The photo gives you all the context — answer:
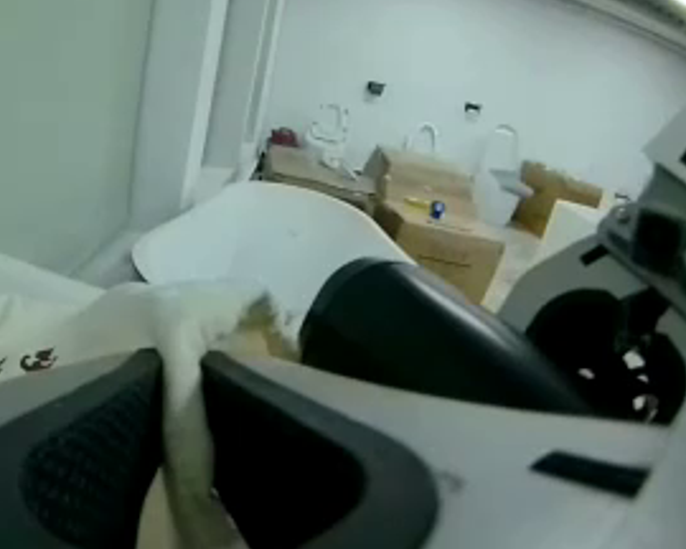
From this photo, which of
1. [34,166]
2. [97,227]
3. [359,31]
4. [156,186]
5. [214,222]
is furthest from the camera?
[359,31]

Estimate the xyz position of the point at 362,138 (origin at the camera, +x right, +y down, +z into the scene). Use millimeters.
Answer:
(278, -1519, 4385)

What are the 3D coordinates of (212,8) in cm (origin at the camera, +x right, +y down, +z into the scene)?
(-30.5, -71.0, 83.0)

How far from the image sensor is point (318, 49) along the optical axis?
3844 millimetres

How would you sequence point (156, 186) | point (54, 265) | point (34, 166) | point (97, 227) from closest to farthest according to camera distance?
point (34, 166)
point (54, 265)
point (97, 227)
point (156, 186)

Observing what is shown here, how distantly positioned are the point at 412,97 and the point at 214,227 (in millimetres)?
3778

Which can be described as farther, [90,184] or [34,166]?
[90,184]

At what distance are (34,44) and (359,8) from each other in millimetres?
4247

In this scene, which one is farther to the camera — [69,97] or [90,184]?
[90,184]

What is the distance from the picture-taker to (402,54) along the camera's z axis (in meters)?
4.031

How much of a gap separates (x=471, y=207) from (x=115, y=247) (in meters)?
1.992

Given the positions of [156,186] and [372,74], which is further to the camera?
[372,74]

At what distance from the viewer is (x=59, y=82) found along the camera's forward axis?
18.57 inches

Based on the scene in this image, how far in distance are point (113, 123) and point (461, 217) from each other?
1908 millimetres

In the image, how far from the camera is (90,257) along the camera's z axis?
2.744ft

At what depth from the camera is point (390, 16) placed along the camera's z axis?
3.805 m

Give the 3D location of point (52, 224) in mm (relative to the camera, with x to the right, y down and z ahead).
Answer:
(-554, -70, 601)

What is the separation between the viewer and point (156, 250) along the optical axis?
27.70 inches

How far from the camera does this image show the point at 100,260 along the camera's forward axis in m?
0.843

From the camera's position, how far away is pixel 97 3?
19.83 inches

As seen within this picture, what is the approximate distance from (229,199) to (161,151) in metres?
0.385

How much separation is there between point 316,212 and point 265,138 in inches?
110.96

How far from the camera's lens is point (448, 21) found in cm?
392.4
